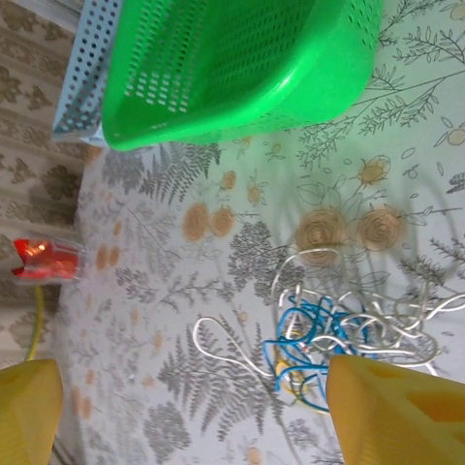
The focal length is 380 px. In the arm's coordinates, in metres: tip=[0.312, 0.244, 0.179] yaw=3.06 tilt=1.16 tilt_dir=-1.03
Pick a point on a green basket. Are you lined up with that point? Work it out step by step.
Green basket: at (204, 72)
Going straight down, the gripper lands at: (458, 378)
Gap right in the image ≈ -0.154 m
Gap up in the image ≈ 0.312 m
Image right, in the arm's axes = (cos(yaw), sin(yaw)) = (cos(3.06), sin(3.06)) = (-0.997, 0.082)
Image up, in the arm's axes = (-sin(yaw), cos(yaw)) = (-0.082, -0.997)
Move = gap right * image right + gap up * image up = -0.154 * (-0.997, 0.082) + 0.312 * (-0.082, -0.997) = (0.128, -0.324) m
Target = tip + move = (0.312, 0.244) + (0.128, -0.324) = (0.440, -0.080) m
Length of the move = sqrt(0.128^2 + (-0.324)^2) = 0.348 m
Lined up (within 0.02 m)? 0.348 >= 0.02, so no
